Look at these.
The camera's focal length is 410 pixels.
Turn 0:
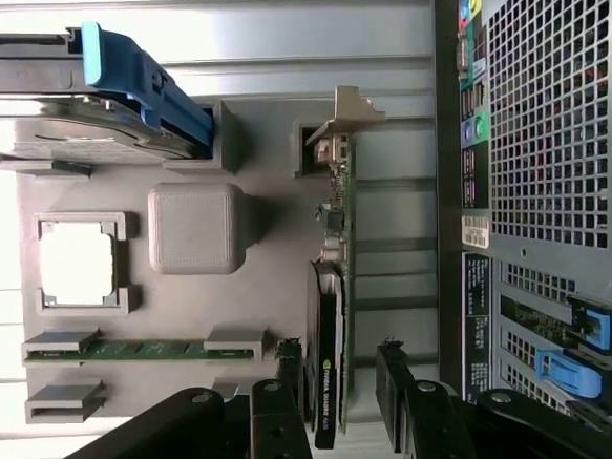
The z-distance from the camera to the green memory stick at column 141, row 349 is 259 millimeters.
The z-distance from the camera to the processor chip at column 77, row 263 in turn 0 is 256 millimeters.
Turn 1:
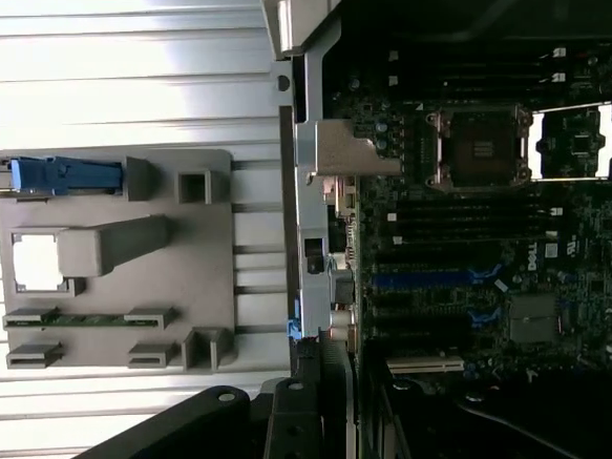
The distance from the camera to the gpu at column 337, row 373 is 132 millimeters.
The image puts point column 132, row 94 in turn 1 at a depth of 385 millimeters.
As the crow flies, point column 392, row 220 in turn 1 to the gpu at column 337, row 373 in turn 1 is 240 millimeters.
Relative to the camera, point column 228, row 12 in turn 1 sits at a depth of 376 millimeters.
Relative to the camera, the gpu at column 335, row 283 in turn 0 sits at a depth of 199 millimeters.
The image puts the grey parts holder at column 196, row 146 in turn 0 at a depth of 218 millimeters.
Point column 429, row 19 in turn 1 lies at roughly 319 millimeters from the camera.
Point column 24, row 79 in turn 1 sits 386 millimeters from the camera.
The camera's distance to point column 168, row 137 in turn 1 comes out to 389 millimeters.
